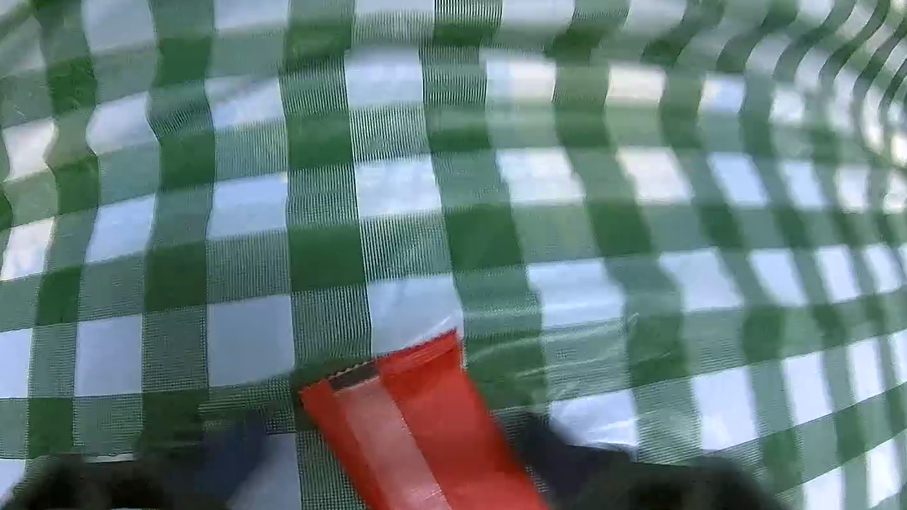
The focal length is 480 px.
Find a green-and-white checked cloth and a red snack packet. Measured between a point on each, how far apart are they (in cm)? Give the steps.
Green-and-white checked cloth: pixel (223, 139), depth ≈ 18.4 cm
Red snack packet: pixel (413, 433), depth ≈ 14.0 cm
Difference across the image ≈ 13.3 cm
Depth difference = 18.4 - 14.0 = 4.4 cm
Straight-line distance = √(difference across the image² + depth difference²) = √(13.3² + 4.4²) = 14.0 cm
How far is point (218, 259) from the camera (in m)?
0.17
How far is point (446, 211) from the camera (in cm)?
18.2
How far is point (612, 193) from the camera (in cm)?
18.6
